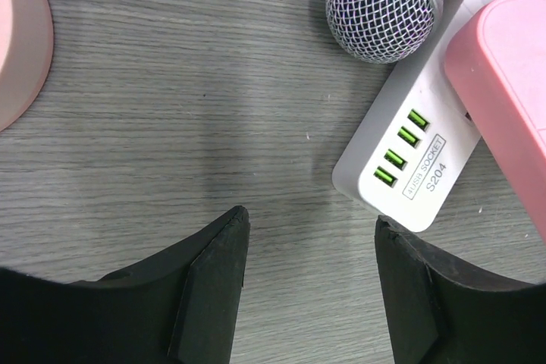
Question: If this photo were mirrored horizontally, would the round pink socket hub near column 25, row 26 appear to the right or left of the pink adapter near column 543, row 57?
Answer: Right

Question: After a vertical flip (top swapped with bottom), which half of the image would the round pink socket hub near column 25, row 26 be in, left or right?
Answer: Left

